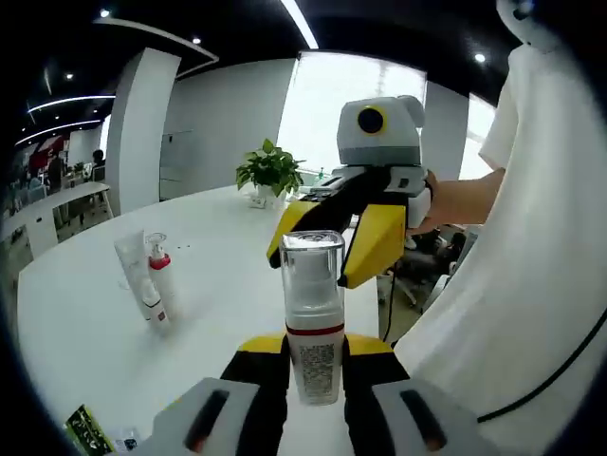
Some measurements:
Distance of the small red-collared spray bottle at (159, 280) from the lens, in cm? approx. 26.6 centimeters
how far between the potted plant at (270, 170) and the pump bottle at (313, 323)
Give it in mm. approx. 1000 millimeters
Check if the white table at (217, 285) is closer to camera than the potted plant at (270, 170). yes
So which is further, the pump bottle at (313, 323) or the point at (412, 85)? the point at (412, 85)
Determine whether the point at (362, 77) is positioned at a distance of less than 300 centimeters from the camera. yes
